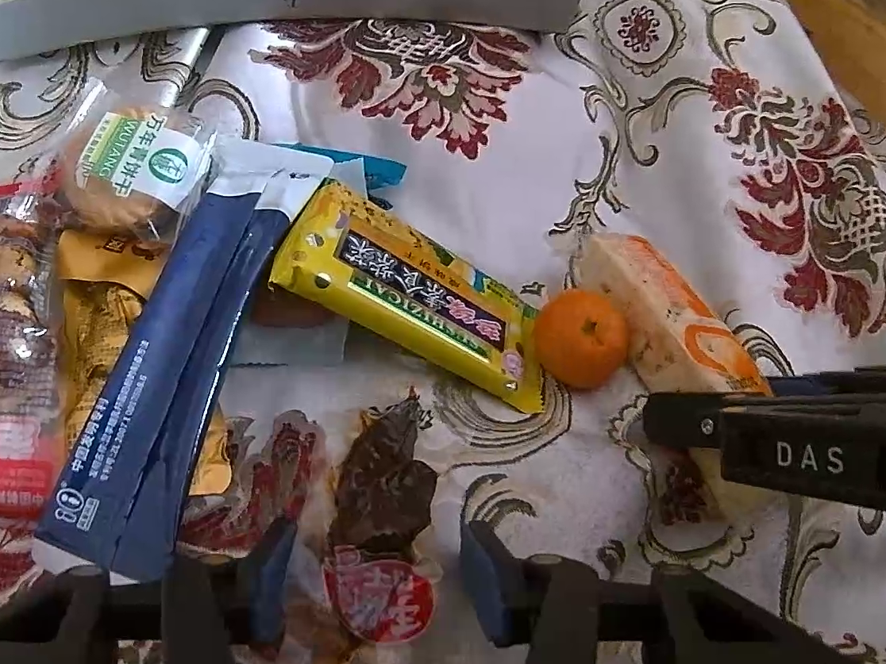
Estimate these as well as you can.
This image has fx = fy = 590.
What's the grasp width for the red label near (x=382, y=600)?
2.7cm
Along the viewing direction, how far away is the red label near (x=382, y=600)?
13.7cm
